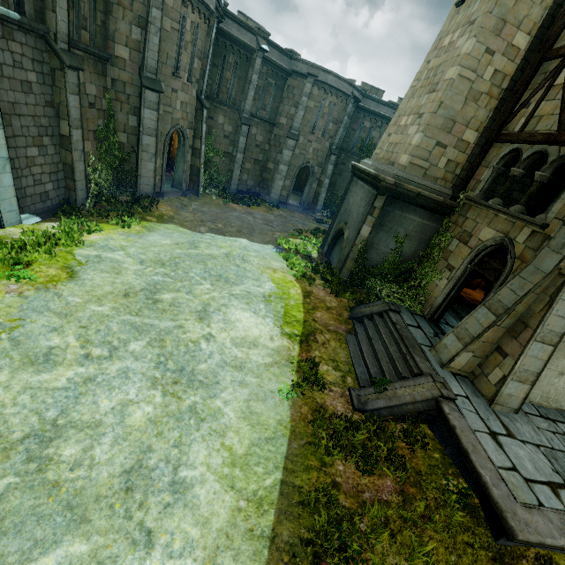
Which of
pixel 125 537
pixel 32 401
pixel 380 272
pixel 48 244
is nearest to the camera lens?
pixel 125 537

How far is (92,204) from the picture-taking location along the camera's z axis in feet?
41.3

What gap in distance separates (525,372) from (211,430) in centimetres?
762

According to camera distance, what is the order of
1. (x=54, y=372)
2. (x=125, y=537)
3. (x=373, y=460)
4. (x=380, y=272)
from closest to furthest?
(x=125, y=537)
(x=54, y=372)
(x=373, y=460)
(x=380, y=272)

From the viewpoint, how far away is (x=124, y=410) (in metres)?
5.40

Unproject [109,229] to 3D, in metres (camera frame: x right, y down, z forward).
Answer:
(-6.90, -2.14, 11.30)

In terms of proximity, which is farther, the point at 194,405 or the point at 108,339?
the point at 108,339

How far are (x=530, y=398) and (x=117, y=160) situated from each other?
19.1 meters

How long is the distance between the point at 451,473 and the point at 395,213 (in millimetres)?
8608

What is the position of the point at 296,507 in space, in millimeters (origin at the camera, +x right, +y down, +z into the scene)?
(240, 3939, 4953)

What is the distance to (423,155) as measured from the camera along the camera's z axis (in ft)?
34.3

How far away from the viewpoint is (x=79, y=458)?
4.54 meters

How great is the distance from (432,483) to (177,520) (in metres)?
4.93

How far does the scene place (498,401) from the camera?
7191 mm

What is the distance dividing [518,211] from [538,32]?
608cm

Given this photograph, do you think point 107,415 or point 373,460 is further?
point 373,460

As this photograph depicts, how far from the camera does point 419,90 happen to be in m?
11.6

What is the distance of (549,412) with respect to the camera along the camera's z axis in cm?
796

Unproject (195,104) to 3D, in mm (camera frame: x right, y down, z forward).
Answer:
(-5170, -10577, 16797)

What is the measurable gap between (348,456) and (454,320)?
26.4 ft

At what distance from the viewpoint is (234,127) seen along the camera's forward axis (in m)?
20.6

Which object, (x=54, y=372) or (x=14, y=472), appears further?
(x=54, y=372)

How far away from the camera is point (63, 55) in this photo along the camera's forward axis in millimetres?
9469
